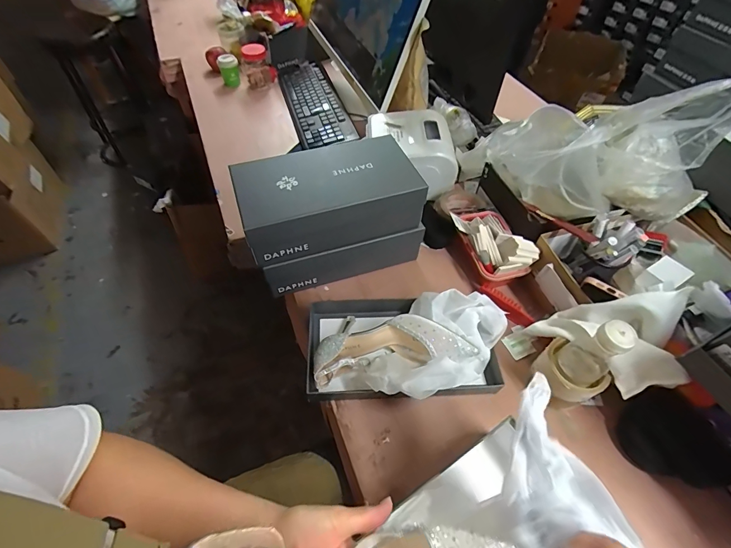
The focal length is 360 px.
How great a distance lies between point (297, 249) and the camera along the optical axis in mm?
603

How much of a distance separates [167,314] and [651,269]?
59.69 inches

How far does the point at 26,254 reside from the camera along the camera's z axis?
4.900ft

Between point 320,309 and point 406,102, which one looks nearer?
point 320,309

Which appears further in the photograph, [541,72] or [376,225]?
[541,72]

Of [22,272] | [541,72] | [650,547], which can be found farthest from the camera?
[541,72]

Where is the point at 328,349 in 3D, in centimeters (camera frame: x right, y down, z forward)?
(-5.8, 11.7, 56.2)

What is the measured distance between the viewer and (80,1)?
155.5 centimetres

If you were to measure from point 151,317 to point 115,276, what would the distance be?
247mm

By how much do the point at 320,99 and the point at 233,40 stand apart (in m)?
0.432

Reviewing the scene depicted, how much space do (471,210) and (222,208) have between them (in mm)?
549

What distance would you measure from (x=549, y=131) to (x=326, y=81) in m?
0.641

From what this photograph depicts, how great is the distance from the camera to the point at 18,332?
1.303 m

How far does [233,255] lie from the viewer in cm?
144.9

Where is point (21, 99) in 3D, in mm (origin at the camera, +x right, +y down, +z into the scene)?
(-1474, -750, 1555)

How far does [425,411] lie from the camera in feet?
1.834

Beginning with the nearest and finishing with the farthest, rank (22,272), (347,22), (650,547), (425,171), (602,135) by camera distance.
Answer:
1. (650,547)
2. (602,135)
3. (425,171)
4. (347,22)
5. (22,272)

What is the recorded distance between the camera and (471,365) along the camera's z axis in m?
0.571

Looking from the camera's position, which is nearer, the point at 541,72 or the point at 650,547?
the point at 650,547

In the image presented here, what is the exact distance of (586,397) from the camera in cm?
51.5

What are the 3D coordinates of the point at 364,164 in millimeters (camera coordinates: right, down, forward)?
(-1, -188, 624)

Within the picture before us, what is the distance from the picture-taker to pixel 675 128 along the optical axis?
609mm

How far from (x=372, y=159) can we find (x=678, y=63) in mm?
778
